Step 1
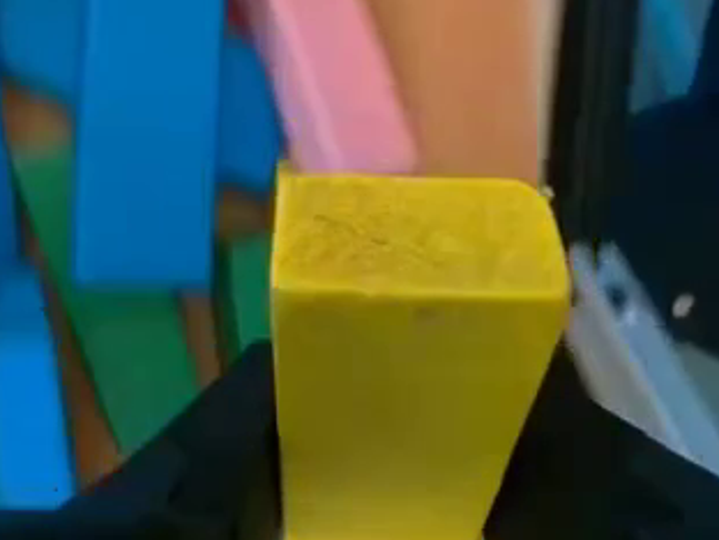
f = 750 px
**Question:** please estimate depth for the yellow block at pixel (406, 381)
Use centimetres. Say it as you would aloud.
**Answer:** Seven centimetres.

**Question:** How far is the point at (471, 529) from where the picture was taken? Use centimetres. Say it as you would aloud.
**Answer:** Nine centimetres.

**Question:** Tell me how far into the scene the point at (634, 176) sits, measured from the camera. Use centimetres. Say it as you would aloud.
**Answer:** Twenty-four centimetres.

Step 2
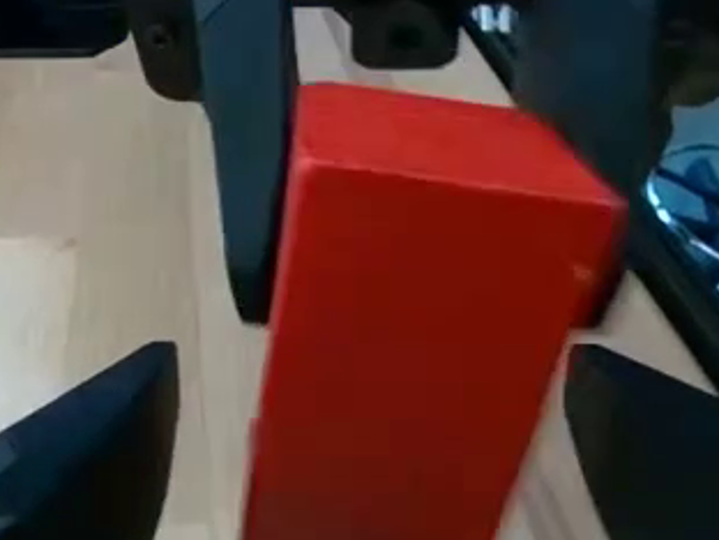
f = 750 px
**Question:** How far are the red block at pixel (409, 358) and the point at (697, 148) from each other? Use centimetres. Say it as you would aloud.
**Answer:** One hundred eighty-three centimetres.

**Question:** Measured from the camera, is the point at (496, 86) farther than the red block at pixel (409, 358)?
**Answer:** Yes.

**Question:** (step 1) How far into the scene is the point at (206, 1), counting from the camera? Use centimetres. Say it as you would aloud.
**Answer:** Fourteen centimetres.

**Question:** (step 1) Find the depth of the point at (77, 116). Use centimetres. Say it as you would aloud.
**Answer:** Thirteen centimetres.

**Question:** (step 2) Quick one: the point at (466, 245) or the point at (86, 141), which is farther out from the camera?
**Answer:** The point at (86, 141).

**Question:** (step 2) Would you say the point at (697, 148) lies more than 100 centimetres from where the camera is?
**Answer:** Yes.

